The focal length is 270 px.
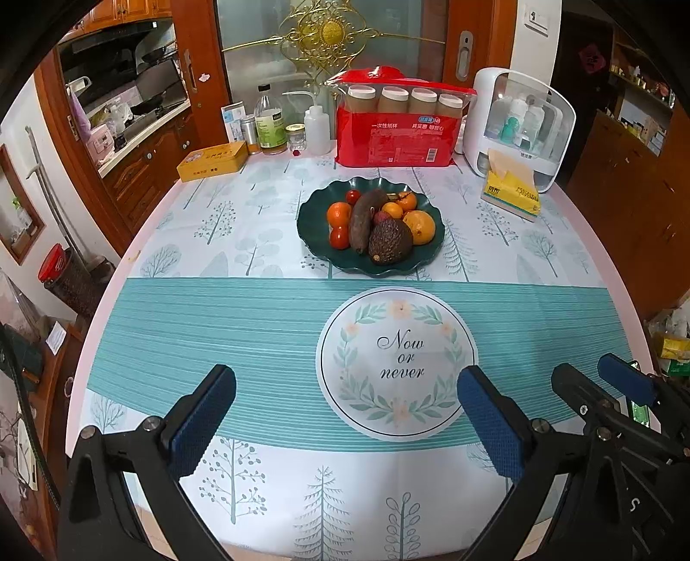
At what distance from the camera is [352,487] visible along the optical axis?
224 millimetres

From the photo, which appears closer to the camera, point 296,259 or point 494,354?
point 494,354

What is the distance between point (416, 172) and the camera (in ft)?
1.833

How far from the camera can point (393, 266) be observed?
0.374m

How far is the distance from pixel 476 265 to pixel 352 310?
221 millimetres

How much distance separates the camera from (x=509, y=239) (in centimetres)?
43.1

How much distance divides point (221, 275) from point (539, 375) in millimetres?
498

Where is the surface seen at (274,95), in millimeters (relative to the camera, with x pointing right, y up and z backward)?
(-172, 489, -509)

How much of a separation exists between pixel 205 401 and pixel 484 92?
2.235 feet

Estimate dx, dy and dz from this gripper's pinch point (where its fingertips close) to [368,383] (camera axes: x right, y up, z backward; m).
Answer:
(0.029, -0.070, -0.163)

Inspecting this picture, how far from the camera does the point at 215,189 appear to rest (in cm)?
54.2

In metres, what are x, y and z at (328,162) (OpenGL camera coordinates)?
(-0.035, 0.313, -0.587)

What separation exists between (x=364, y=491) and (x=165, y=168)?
1.901 metres

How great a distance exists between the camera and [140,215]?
114.6 cm

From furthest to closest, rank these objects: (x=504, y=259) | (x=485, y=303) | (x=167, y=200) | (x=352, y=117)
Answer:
(x=167, y=200) → (x=352, y=117) → (x=504, y=259) → (x=485, y=303)

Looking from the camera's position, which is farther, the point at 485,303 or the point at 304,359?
the point at 485,303

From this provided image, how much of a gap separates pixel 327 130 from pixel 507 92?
0.484 metres

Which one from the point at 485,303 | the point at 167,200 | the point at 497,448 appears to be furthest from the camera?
the point at 167,200

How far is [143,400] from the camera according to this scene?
0.268 metres

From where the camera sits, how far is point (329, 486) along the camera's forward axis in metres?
0.225

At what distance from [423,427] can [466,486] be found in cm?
9.4

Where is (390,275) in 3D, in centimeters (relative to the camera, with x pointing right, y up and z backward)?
(6.9, 2.5, -38.3)

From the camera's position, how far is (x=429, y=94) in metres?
0.421

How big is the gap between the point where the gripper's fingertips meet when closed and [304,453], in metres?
0.186

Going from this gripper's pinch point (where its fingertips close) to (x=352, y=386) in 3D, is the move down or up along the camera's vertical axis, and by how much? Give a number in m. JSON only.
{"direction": "down", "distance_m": 0.073}

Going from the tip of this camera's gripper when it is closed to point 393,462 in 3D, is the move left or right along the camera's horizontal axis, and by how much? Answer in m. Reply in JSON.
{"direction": "right", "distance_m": 0.054}

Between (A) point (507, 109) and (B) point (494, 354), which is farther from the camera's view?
(A) point (507, 109)
